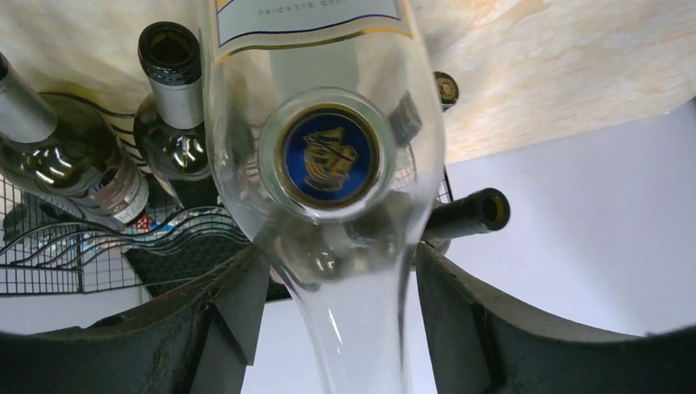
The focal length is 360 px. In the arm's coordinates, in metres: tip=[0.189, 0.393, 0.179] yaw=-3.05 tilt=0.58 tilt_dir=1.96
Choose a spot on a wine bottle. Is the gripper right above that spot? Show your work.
Wine bottle: at (66, 162)
Spot straight below the gripper: (338, 248)
Offset right in the picture ≈ -0.176 m
Offset up in the picture ≈ -0.087 m (measured in the arm's xy plane; from this camera angle, the point appears above the landing spot)
Picture right, in the arm's axes = (cos(yaw), sin(yaw)) = (cos(-3.05), sin(-3.05)) = (-0.996, -0.091)
Picture up, in the arm's axes = (-sin(yaw), cos(yaw)) = (0.091, -0.996)
Move = offset right · picture right + offset up · picture up = -0.176 · (-0.996, -0.091) + (-0.087) · (0.091, -0.996) = (0.167, 0.103) m
New position = tip + move = (0.189, 0.393) + (0.167, 0.103) = (0.356, 0.496) m
Distance to move = √(0.167² + 0.103²) = 0.196 m
Lined up (within 0.02 m)? 0.196 ≥ 0.02, so no
